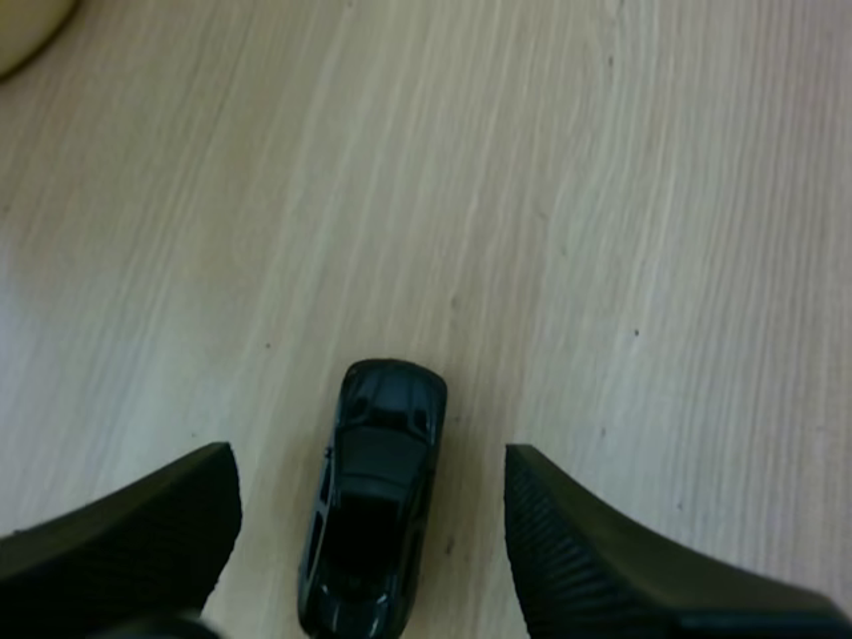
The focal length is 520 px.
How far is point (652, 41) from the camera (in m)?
0.165
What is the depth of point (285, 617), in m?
0.134
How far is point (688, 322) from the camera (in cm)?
14.9
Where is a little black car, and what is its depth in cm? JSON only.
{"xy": [377, 514], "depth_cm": 11.5}
